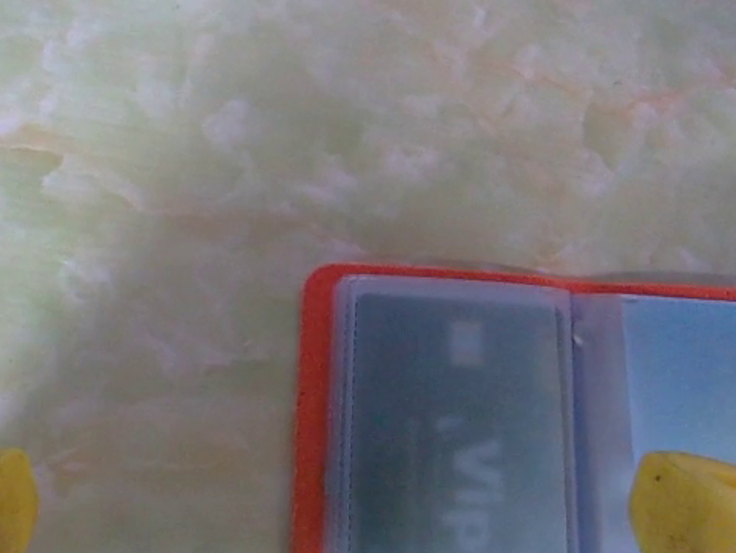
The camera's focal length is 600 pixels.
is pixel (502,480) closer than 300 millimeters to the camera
Yes.

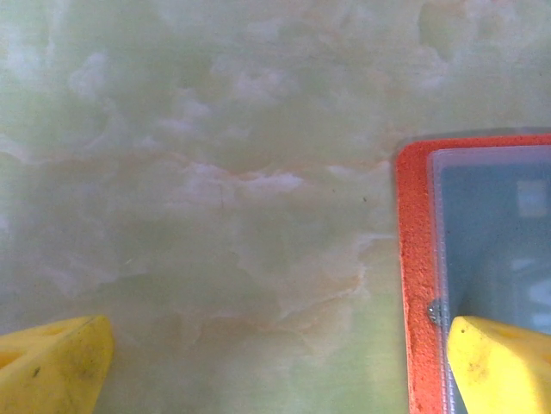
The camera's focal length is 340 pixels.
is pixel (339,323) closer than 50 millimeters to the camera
No.

